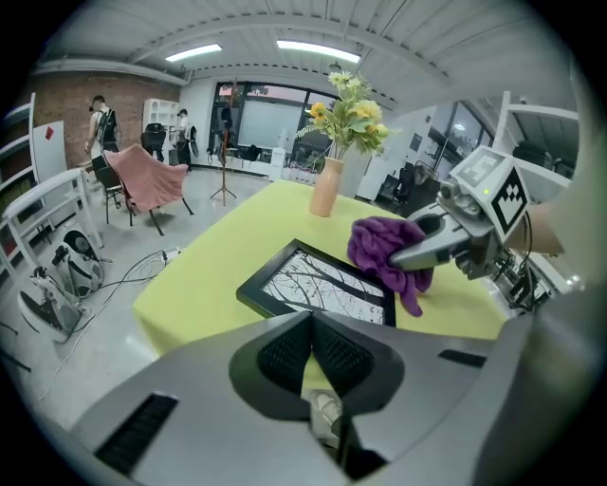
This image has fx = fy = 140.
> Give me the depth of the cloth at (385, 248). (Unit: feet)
About 0.6 feet.
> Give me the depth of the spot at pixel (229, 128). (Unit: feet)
About 4.6 feet.
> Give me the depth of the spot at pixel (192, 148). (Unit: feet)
About 9.4 feet.
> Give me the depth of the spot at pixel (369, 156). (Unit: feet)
About 9.8 feet.
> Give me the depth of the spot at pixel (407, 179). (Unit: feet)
About 9.0 feet.
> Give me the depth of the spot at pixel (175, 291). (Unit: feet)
About 0.4 feet.
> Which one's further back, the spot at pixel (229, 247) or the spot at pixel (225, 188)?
The spot at pixel (225, 188).
